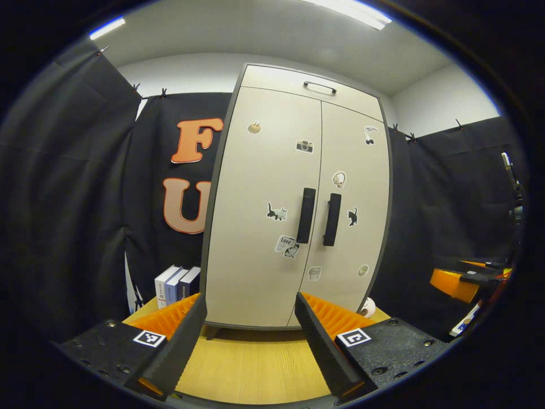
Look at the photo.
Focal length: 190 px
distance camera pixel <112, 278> About 654 mm
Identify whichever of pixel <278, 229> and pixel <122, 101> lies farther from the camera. Pixel <122, 101>
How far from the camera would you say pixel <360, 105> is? About 501 mm
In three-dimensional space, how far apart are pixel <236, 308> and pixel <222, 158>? About 465 mm
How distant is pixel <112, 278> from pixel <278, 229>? About 1036 mm
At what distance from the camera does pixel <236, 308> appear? About 430 mm
